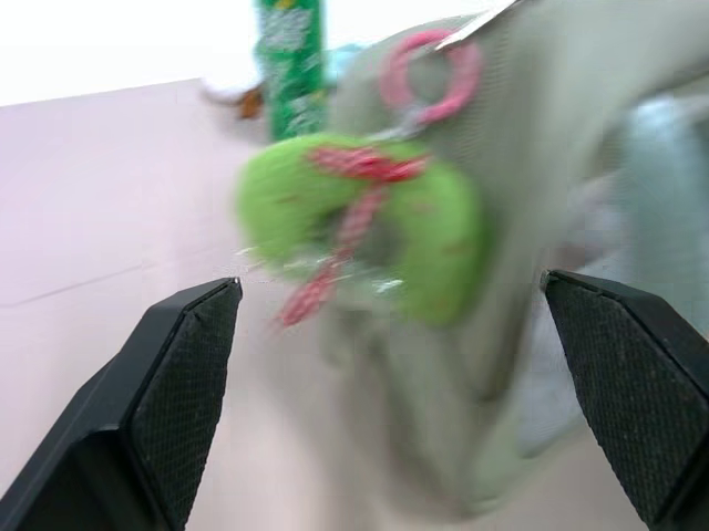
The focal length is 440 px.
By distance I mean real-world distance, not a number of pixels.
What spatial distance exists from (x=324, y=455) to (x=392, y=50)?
153 mm

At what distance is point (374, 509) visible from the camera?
0.164 m

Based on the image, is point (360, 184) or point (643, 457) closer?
point (643, 457)

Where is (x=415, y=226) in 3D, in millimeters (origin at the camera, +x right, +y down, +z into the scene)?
(15, -10, 110)

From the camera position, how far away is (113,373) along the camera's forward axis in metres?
0.063

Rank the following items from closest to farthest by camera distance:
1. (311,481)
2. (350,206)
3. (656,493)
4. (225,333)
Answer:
(656,493)
(225,333)
(350,206)
(311,481)

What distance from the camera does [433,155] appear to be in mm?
112

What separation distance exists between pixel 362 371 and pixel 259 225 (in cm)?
11.3

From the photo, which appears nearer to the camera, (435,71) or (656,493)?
(656,493)

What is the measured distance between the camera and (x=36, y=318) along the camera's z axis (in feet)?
0.800

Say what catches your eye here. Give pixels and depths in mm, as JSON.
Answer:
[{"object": "green plush keychain", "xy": [360, 226], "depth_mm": 117}]

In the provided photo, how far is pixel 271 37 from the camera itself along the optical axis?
0.338 meters

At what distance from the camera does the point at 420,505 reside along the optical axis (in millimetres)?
165

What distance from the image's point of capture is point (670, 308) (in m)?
0.074

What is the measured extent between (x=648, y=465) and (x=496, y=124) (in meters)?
0.076

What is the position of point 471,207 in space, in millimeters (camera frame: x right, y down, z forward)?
(28, -14, 107)

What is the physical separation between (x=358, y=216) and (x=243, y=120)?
0.428 m

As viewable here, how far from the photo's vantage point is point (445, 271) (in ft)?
0.362
